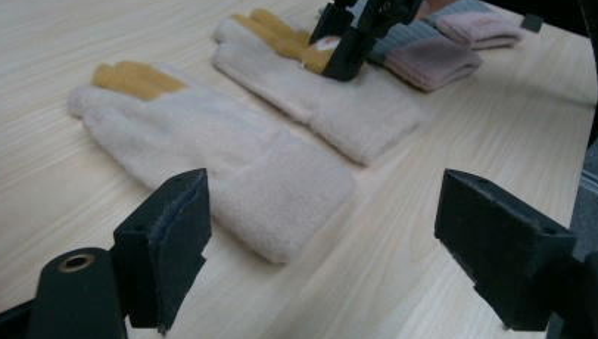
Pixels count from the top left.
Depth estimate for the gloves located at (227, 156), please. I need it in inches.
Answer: About 7.2 inches.
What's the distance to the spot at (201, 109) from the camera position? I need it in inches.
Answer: Close to 8.2 inches.
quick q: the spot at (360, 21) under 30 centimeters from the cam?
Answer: yes
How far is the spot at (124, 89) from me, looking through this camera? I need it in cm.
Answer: That's 21.7 centimeters.
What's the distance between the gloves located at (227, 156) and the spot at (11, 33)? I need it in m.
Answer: Close to 0.246 meters.
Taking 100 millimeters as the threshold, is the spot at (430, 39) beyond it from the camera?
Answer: yes
